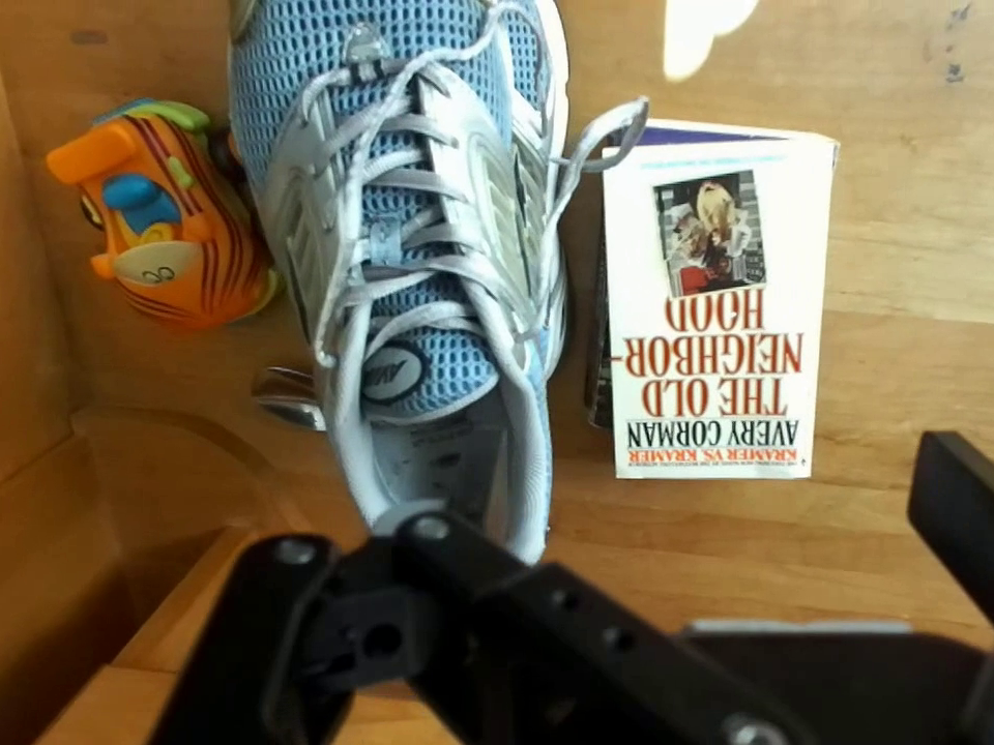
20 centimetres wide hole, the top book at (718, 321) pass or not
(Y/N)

Y

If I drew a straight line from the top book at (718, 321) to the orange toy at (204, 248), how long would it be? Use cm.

26.3 centimetres

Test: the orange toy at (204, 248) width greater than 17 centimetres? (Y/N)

N

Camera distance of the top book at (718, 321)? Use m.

0.381 metres

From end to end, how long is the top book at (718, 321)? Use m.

0.184 metres

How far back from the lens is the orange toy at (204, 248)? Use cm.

38.6 centimetres

